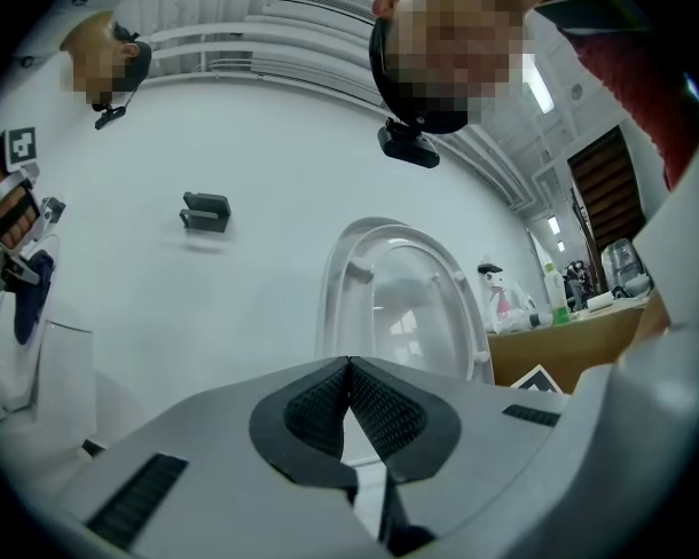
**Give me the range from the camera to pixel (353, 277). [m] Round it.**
~0.30 metres

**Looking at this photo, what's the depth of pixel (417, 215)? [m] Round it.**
~1.06 metres

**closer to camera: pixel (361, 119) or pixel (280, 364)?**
pixel (280, 364)

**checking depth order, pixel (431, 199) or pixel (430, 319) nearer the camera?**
pixel (430, 319)

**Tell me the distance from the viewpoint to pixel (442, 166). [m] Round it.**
~1.57 metres

